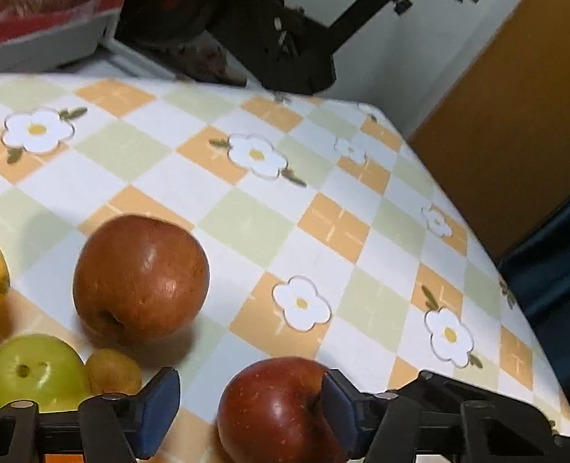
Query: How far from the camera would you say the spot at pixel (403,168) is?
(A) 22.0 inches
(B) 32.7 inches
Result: (A)
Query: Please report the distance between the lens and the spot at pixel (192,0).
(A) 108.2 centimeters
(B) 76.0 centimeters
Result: (A)
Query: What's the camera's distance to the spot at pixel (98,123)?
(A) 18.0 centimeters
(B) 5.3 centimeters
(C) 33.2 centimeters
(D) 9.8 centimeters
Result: (C)
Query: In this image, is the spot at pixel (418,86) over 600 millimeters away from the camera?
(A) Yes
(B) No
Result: (A)
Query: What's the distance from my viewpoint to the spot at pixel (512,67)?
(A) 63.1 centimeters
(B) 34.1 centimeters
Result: (A)
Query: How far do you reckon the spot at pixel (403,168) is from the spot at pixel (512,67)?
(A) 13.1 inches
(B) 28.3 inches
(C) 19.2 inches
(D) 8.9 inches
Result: (A)
